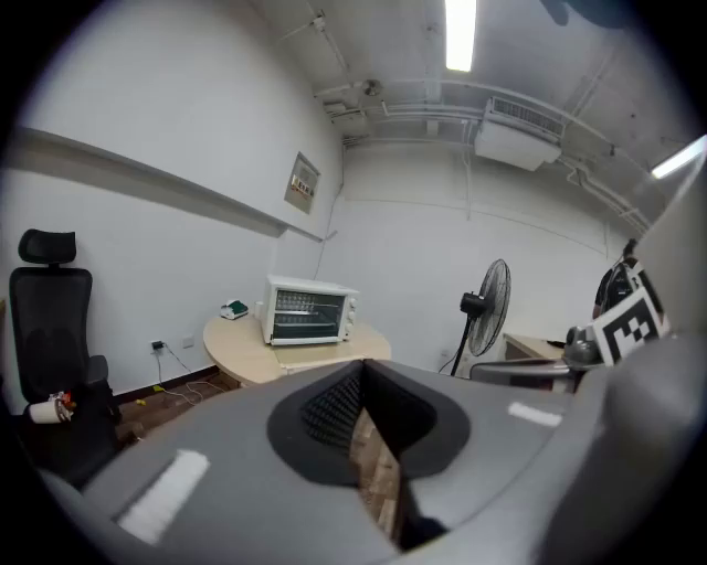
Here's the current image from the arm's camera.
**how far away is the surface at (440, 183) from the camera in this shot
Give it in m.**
1.762m

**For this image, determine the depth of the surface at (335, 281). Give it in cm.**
209.8cm

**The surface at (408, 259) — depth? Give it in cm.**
185.9cm

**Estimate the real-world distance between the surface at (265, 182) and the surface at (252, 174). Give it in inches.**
5.4in

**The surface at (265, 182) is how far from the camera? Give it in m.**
1.138m

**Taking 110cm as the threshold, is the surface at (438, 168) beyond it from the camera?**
yes

